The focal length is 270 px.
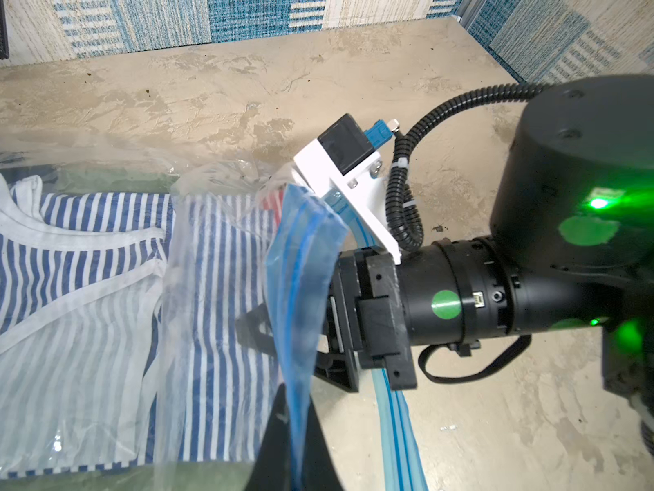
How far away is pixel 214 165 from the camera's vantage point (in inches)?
12.32

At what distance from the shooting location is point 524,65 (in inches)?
22.86

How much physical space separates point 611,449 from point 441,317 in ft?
0.961

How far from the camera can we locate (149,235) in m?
0.239

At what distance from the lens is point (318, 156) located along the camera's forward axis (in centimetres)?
16.8

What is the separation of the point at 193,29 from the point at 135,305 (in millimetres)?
399

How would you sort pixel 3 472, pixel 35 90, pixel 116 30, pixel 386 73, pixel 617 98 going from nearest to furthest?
pixel 617 98
pixel 3 472
pixel 35 90
pixel 116 30
pixel 386 73

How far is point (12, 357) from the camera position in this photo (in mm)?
179

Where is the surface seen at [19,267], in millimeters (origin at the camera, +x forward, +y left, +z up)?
(197, 255, -18)

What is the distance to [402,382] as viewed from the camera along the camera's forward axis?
14.1 cm

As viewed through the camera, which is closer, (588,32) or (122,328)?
(122,328)

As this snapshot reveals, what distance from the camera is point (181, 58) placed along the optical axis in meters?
0.375

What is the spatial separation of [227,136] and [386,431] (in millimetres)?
345

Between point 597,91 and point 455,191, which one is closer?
point 597,91

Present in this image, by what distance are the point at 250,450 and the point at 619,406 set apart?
0.371 m

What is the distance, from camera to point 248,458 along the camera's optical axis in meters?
0.203

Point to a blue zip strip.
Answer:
(296, 264)

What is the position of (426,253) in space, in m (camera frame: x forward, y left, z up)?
(0.170, -0.057, -0.004)
